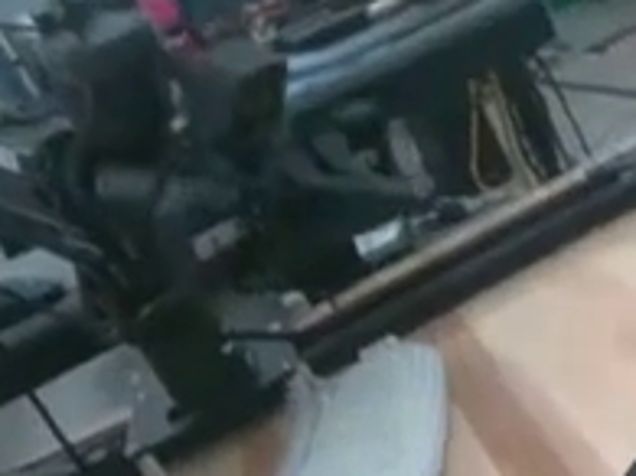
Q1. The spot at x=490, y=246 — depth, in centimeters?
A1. The spot at x=490, y=246 sits about 80.5 cm away.

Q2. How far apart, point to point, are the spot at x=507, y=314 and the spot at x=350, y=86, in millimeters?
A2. 481 mm or so.

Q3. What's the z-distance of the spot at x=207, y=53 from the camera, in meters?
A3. Looks like 0.634 m.

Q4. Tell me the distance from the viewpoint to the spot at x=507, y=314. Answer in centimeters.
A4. 70.8 cm or so.

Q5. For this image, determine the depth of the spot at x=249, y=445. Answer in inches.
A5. I'd estimate 28.4 in.

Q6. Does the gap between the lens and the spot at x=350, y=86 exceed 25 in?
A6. Yes

